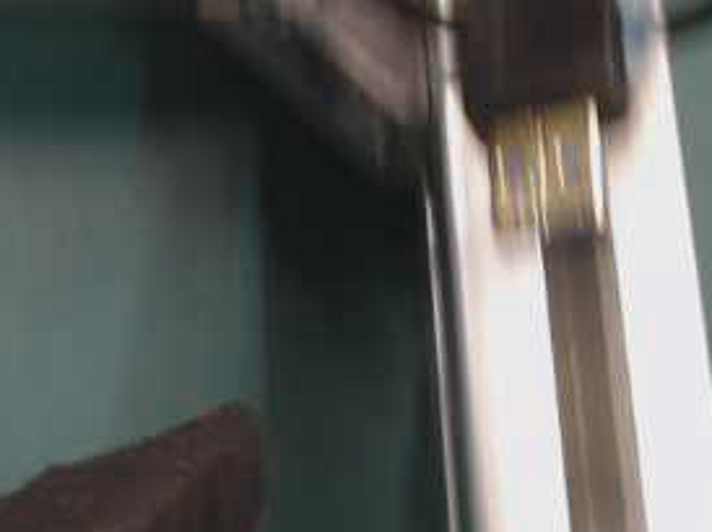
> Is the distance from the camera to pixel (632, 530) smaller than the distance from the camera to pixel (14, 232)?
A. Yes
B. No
A. Yes
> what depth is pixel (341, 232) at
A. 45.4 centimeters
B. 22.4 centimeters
B. 22.4 centimeters
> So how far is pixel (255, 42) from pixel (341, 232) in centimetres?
2.7 centimeters
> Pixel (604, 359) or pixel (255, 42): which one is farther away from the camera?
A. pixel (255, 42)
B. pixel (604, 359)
A. pixel (255, 42)
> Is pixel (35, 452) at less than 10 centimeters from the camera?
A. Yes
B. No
B. No
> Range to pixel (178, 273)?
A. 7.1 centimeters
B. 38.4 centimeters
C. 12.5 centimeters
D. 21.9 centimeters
D. 21.9 centimeters
